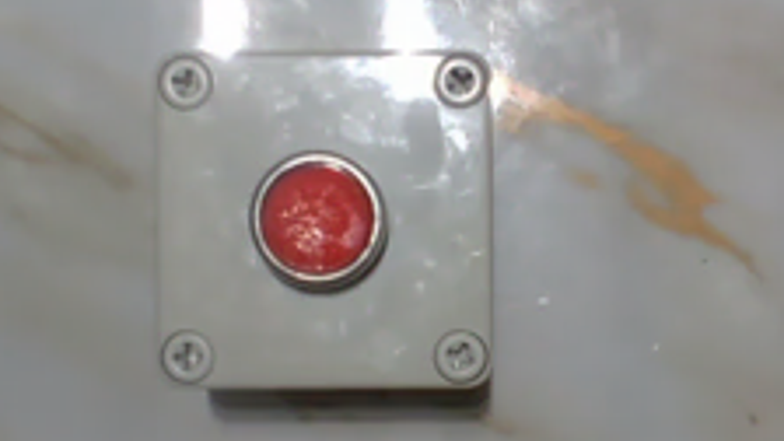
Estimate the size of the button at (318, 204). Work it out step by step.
Actual span ≈ 2.8 cm
Edge pixels: (318, 155), (318, 288)
Span in the image = 288 - 155 = 133 px
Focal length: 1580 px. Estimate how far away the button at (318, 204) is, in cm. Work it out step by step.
Distance from the camera = focal length × actual span / span in the image = 1580 × 2.8 / 133 = 33.3 cm
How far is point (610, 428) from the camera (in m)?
0.428
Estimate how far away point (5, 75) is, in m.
0.426
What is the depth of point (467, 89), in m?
0.343
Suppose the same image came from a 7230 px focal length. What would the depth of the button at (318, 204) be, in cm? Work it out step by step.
Distance from the camera = focal length × actual span / span in the image = 7230 × 2.8 / 133 = 152.2 cm
